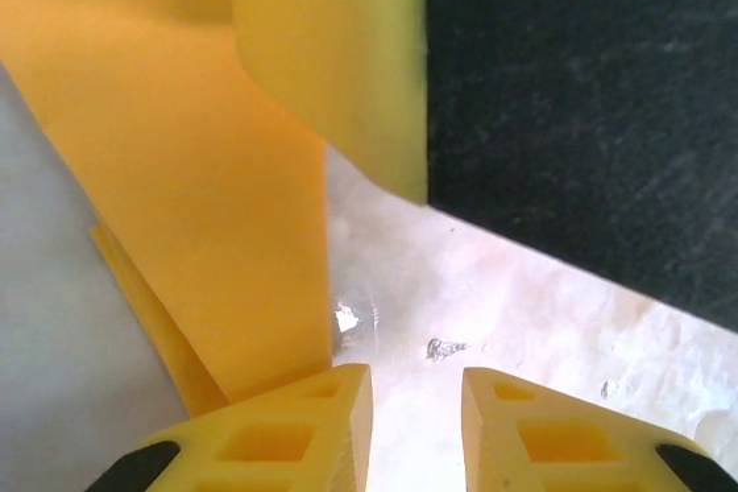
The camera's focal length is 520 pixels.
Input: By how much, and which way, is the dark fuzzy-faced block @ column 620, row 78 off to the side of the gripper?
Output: Right: 1.3 centimeters
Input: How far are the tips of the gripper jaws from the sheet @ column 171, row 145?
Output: 5.9 centimeters
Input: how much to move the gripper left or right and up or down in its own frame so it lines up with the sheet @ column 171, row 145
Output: Left: 3.8 centimeters, up: 4.5 centimeters
